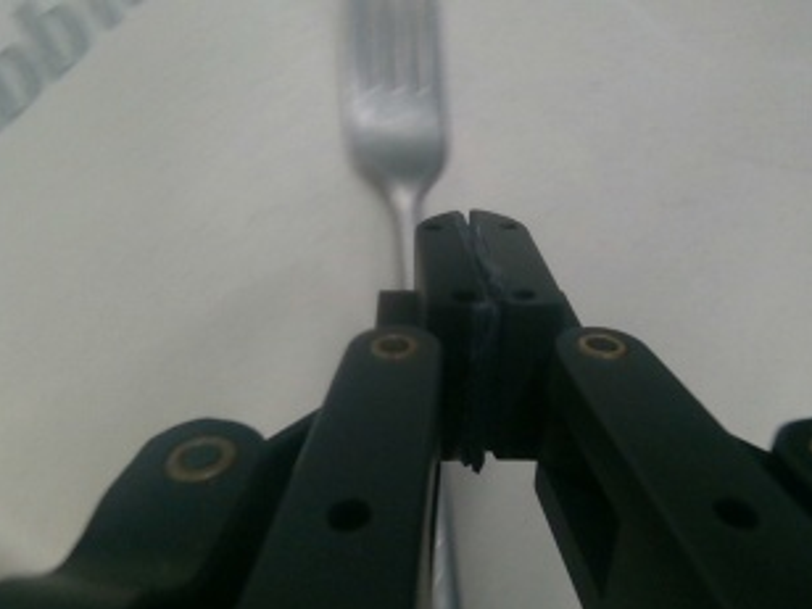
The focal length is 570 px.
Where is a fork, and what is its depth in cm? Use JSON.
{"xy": [394, 117], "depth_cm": 13.4}
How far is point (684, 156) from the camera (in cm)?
14.7
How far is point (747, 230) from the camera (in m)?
0.150
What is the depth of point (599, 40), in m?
0.145
